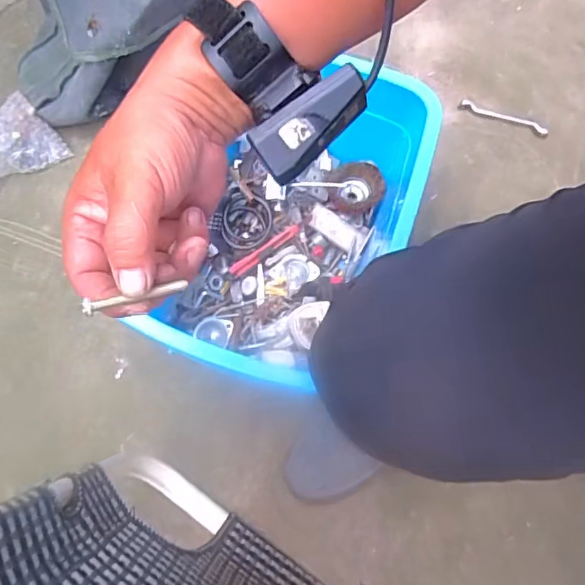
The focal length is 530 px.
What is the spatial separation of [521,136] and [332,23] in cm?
64.2

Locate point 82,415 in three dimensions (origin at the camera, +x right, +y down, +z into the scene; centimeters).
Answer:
(-27.8, 16.3, 67.9)

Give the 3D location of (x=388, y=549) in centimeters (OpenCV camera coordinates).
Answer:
(11.4, 30.9, 64.8)

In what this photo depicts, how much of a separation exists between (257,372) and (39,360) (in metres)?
0.368

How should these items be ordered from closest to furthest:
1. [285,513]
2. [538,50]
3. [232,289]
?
[285,513], [232,289], [538,50]

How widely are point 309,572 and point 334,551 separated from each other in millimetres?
39

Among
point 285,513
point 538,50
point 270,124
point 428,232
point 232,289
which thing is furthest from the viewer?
point 538,50

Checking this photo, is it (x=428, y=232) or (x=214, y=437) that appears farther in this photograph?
(x=428, y=232)

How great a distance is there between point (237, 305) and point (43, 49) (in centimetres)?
52.1

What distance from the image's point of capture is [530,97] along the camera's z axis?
34.73 inches

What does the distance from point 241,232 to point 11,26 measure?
578 mm

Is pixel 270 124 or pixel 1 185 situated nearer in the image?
pixel 270 124

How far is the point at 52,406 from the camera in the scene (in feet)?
2.234

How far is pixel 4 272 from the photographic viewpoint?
718 millimetres

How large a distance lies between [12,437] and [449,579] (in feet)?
1.877

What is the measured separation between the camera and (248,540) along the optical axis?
1.999ft

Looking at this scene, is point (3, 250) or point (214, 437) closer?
point (214, 437)

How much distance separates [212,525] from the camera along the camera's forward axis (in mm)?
616

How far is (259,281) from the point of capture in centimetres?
71.1

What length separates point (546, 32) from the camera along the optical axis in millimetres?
918

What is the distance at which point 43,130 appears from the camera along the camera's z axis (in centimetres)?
78.1

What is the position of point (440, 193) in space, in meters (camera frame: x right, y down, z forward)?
(0.219, -0.148, 0.815)

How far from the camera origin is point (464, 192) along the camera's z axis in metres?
0.818
